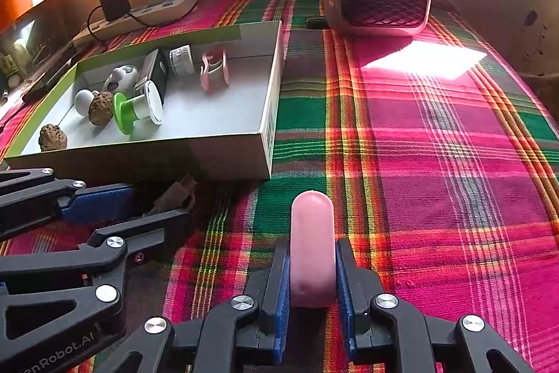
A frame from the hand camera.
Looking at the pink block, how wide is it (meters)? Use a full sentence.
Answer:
A gripper closing on the pink block needs an opening of about 0.017 meters.
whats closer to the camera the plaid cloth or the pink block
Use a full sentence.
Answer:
The nearer to the camera, of the plaid cloth and the pink block, is the pink block.
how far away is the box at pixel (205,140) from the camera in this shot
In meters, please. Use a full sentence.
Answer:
The box at pixel (205,140) is at a depth of 0.130 meters.
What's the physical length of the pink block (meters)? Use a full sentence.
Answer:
Measured end to end, the pink block is approximately 0.048 meters.
